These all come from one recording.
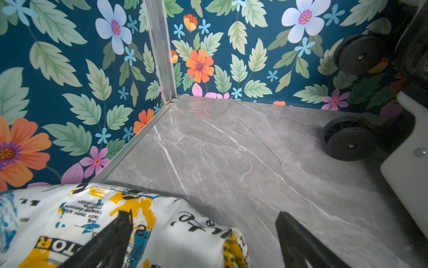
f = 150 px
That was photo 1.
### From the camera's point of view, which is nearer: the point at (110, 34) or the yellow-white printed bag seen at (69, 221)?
the yellow-white printed bag seen at (69, 221)

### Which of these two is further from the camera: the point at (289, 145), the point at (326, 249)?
the point at (289, 145)

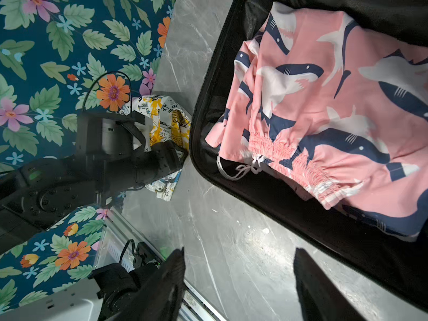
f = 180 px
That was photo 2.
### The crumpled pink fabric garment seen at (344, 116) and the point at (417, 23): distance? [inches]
roughly 6.4 inches

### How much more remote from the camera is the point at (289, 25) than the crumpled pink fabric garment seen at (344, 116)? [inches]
roughly 1.6 inches

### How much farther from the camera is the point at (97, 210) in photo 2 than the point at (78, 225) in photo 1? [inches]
21.0 inches

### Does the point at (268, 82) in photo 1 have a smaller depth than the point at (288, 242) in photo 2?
no

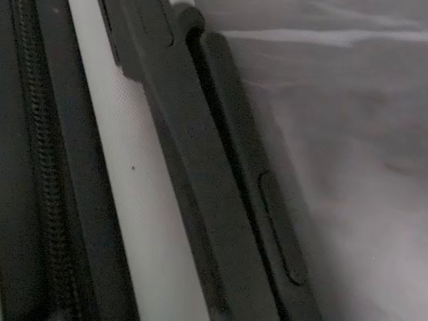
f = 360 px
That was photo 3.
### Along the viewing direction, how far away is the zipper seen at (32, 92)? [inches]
roughly 3.9 inches

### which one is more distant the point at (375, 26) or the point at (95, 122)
the point at (375, 26)

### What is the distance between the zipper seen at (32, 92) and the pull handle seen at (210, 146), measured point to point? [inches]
roughly 2.4 inches

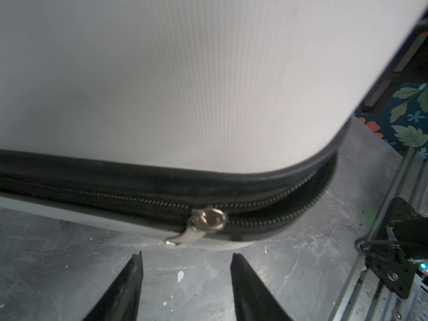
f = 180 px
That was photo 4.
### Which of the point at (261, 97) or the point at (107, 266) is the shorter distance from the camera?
the point at (261, 97)

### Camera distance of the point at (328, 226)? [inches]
roughly 15.1 inches

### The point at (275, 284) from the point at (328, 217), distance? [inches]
roughly 7.2 inches

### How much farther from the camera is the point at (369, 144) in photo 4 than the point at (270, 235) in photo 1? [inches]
15.0 inches

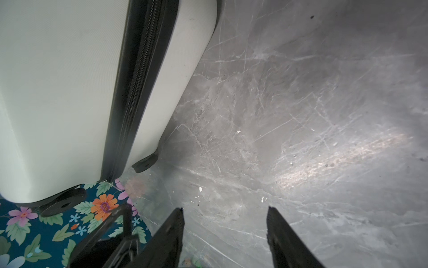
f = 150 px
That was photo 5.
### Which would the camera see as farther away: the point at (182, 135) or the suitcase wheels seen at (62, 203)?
the point at (182, 135)

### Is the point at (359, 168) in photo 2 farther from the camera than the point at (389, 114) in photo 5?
yes

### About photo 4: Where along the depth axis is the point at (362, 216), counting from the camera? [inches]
roughly 16.7 inches

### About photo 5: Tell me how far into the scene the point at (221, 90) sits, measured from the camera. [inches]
roughly 9.0 inches

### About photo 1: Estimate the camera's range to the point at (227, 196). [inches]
roughly 8.5 inches

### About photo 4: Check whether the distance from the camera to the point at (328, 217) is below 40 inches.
yes

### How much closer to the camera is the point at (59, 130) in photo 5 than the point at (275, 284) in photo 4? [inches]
6.7 inches

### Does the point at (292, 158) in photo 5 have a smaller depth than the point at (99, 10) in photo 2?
yes

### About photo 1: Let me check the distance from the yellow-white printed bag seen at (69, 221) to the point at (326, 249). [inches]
roughly 8.7 inches

